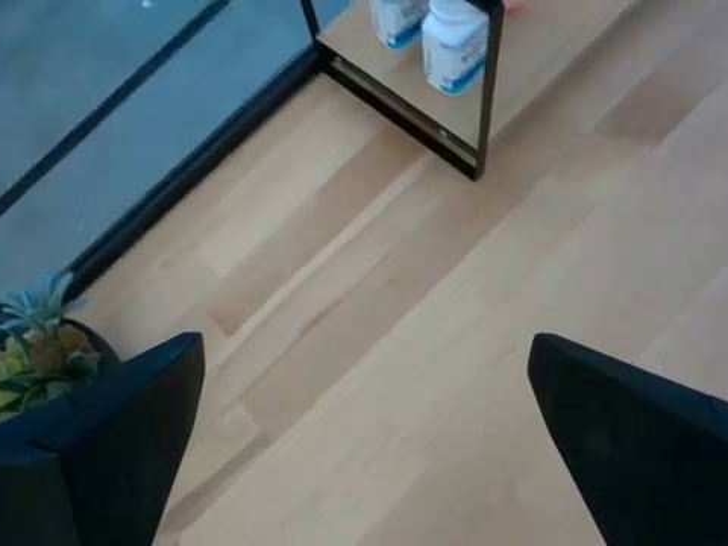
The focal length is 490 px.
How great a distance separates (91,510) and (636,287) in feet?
1.32

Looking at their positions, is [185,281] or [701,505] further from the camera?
[185,281]

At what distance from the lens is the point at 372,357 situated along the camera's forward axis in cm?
39.8

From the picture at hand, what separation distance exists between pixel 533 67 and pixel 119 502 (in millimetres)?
434

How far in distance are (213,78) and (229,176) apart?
137.5cm

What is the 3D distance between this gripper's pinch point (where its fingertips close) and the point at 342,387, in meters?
0.29

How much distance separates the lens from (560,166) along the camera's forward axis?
429 mm

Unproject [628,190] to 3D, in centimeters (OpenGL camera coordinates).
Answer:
(21.1, 6.6, -41.3)

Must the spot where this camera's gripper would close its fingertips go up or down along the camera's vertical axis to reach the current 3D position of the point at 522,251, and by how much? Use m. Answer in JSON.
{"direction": "up", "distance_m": 0.038}

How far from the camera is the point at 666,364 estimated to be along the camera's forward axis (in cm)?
36.5

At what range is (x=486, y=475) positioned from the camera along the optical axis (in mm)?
357

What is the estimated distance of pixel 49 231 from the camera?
61.55 inches

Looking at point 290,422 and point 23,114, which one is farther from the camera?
point 23,114

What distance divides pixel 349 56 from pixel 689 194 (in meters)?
0.30

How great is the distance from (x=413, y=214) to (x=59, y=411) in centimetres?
38.5

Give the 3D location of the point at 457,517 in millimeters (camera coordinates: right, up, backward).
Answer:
(65, -173, -350)

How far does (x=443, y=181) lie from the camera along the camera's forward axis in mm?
442

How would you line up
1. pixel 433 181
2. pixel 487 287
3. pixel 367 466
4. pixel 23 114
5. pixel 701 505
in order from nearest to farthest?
pixel 701 505
pixel 367 466
pixel 487 287
pixel 433 181
pixel 23 114

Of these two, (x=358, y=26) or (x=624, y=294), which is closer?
(x=624, y=294)

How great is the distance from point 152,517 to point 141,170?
5.592 feet

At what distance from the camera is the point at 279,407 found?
39.4 cm

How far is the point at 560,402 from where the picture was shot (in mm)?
97

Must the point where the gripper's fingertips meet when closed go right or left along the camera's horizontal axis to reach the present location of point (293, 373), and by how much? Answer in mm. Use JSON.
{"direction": "left", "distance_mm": 59}

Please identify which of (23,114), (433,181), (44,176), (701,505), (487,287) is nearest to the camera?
(701,505)

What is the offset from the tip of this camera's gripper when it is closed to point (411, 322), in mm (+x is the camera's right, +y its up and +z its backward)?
(38, -20, -293)

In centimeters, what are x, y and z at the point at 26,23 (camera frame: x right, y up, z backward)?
(-143.2, 106.1, -195.0)

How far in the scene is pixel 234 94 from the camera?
5.313 feet
